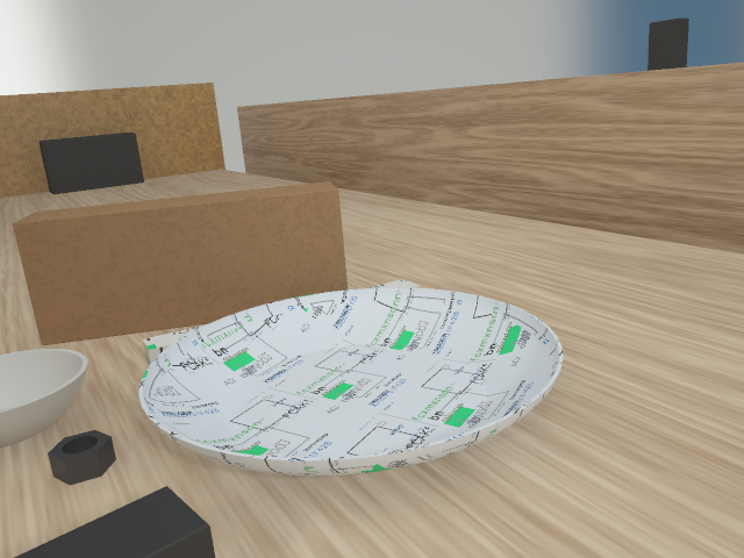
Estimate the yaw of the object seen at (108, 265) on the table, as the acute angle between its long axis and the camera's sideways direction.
10 deg
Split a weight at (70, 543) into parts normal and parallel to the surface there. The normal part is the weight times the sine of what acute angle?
90 deg
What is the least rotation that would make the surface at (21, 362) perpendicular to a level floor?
24 deg
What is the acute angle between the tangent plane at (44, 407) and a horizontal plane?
64 deg
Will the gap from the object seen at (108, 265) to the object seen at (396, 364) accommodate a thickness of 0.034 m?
yes
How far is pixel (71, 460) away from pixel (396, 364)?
0.193 m
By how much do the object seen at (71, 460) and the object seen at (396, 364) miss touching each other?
0.023 m
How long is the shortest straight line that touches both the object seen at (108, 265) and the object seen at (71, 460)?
0.191 m
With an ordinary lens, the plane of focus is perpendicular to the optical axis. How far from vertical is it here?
16 deg
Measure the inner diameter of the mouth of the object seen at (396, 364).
0.229 m
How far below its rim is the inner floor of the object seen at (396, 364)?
0.029 m
